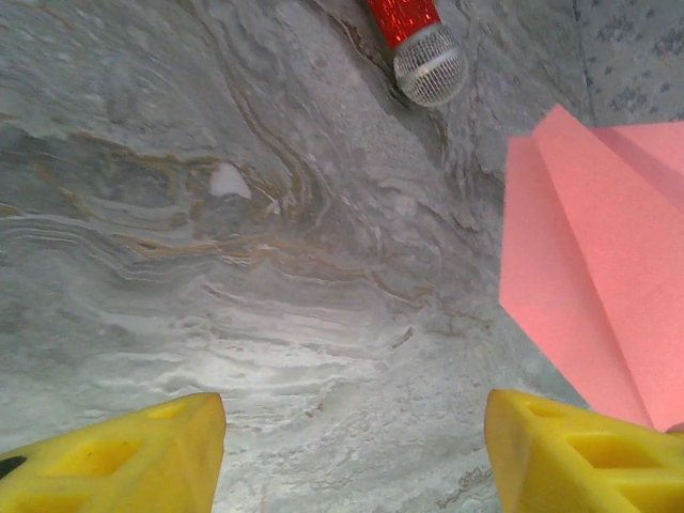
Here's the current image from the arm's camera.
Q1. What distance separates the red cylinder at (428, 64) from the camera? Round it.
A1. About 28 centimetres from the camera.

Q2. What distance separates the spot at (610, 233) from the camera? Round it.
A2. About 21 centimetres from the camera.

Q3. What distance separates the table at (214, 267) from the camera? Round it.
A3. About 20 centimetres from the camera.

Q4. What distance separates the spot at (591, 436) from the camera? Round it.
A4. About 7 centimetres from the camera.

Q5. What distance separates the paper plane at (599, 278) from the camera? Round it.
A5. About 21 centimetres from the camera.

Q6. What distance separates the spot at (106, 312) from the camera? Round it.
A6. About 17 centimetres from the camera.

